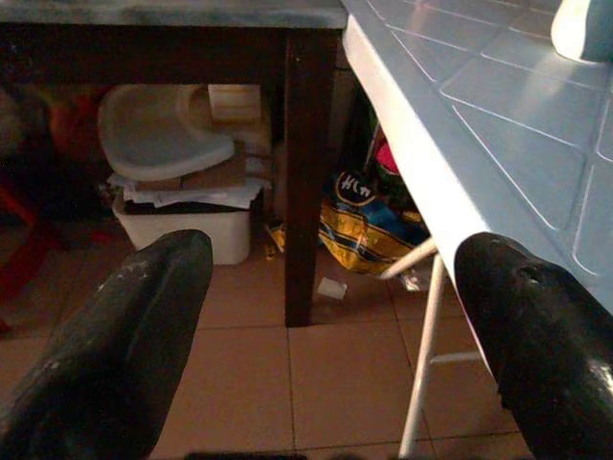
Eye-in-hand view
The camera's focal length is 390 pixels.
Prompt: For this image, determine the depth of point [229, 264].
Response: Around 104.3 cm.

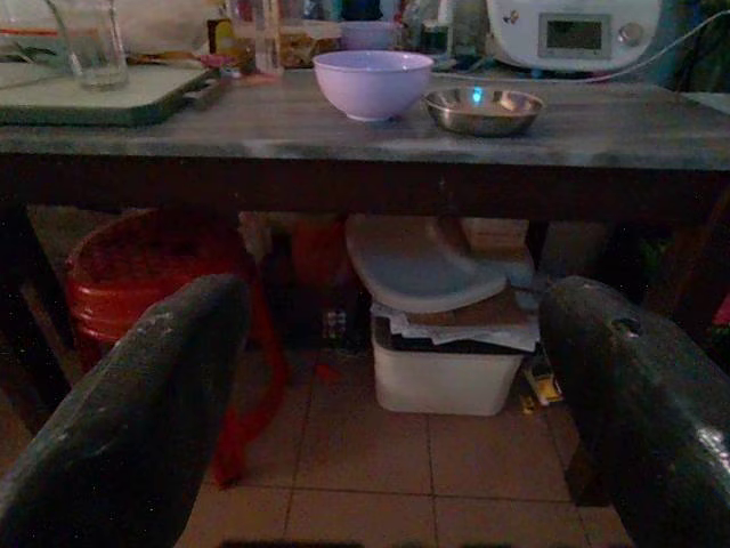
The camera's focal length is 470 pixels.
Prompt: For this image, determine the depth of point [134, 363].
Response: Around 6.4 cm.

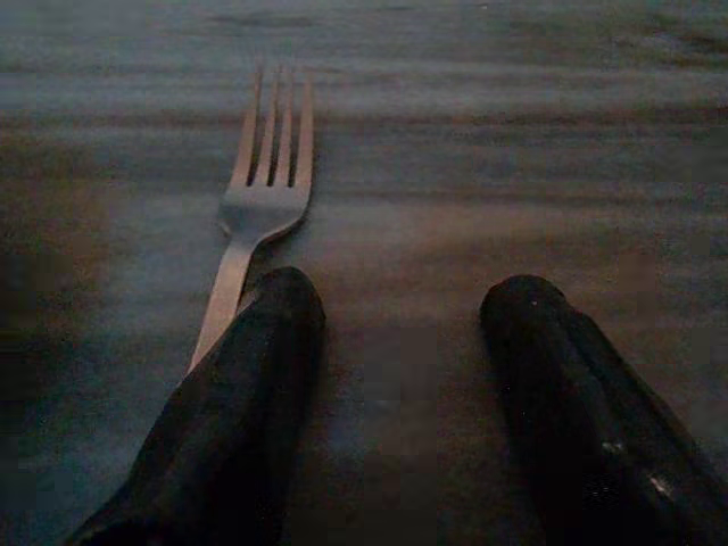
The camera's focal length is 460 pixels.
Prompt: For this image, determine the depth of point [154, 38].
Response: Around 18.2 cm.

